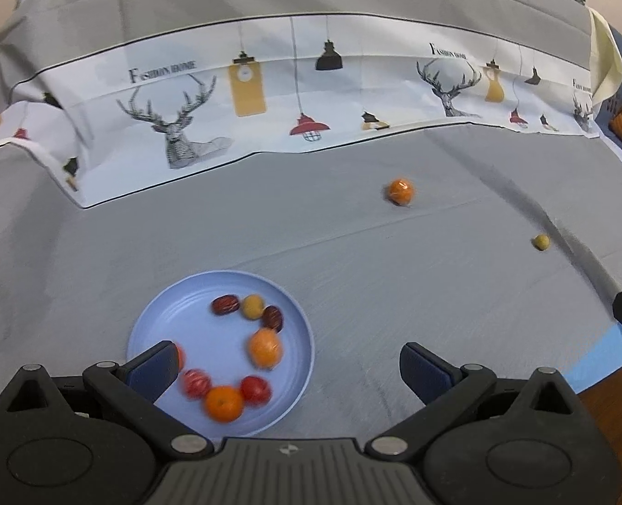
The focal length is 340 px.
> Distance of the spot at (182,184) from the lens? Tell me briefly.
Maybe 20.7 inches.
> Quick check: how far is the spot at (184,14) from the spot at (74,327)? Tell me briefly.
roughly 21.5 inches
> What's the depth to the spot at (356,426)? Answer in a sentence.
I'd say 12.1 inches.
